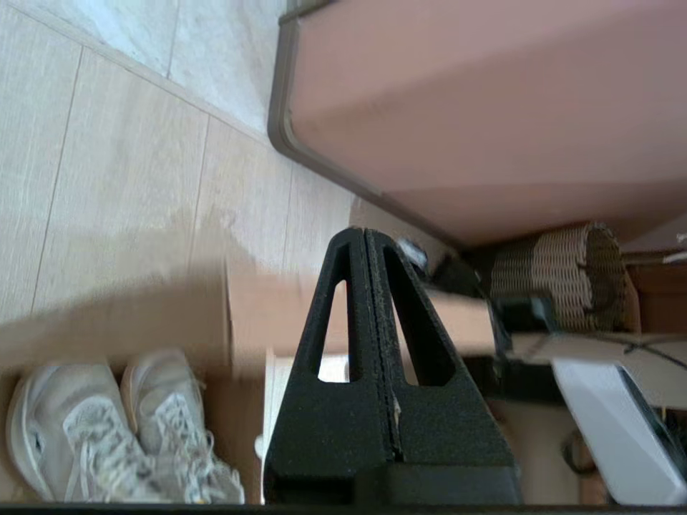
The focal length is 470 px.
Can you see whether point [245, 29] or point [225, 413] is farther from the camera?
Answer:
point [245, 29]
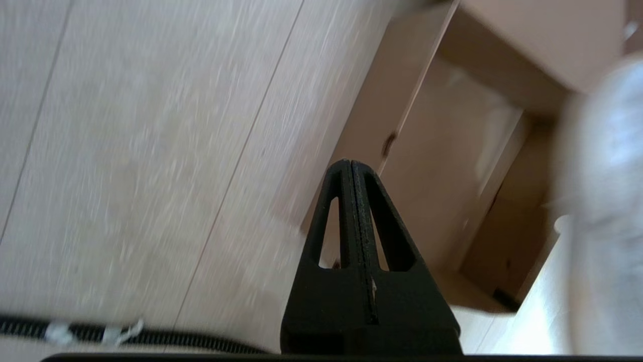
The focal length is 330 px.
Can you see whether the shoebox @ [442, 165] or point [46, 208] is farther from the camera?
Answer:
the shoebox @ [442, 165]
